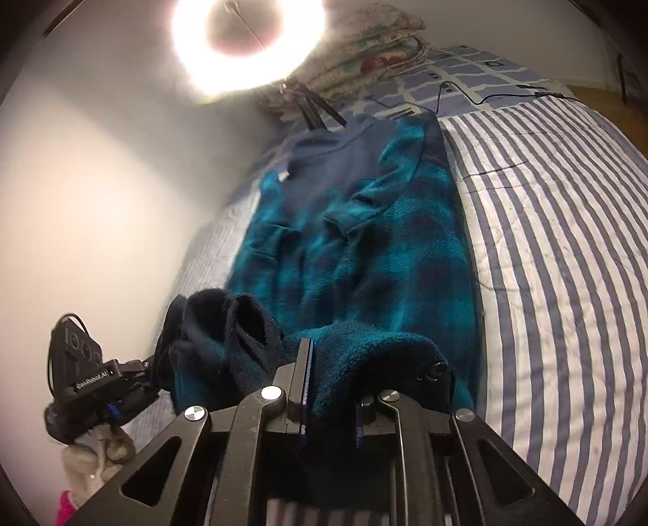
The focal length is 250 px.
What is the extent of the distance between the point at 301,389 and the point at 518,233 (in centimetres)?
21.9

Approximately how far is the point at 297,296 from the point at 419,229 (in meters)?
0.135

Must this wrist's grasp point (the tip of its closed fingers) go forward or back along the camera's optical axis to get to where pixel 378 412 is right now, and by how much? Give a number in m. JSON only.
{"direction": "back", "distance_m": 0.055}

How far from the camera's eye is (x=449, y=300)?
0.161 meters

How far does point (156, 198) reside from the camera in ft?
1.916

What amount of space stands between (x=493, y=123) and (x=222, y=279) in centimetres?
52.1

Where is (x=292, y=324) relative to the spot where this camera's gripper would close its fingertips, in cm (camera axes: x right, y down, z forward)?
(-3.2, 0.6, 10.3)

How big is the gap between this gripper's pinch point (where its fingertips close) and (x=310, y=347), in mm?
27

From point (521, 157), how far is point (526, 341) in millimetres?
242

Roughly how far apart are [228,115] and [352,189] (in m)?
0.868

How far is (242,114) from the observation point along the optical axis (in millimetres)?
858

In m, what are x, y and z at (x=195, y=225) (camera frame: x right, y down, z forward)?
(-0.408, -0.172, 0.695)

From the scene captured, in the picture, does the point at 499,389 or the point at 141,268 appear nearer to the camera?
the point at 499,389

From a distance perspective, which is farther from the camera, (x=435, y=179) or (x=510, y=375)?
(x=435, y=179)

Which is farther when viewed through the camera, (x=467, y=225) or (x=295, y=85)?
(x=295, y=85)

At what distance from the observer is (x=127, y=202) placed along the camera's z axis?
507 mm

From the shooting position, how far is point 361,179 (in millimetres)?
304

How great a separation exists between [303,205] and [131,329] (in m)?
0.552

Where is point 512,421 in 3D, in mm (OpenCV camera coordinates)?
(119, 89, 105)

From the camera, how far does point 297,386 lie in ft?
0.268

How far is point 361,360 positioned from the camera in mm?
85

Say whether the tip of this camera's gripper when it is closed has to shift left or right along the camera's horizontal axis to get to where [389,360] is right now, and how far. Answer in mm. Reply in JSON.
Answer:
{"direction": "right", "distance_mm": 23}

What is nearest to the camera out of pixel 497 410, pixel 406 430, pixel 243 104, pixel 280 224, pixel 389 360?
pixel 406 430

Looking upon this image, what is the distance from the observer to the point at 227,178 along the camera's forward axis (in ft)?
2.626

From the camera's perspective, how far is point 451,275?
0.170 meters

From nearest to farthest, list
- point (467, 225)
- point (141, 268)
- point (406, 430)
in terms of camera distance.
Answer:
point (406, 430) → point (467, 225) → point (141, 268)

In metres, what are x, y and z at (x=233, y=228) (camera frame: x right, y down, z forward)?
(-0.191, -0.106, 0.486)
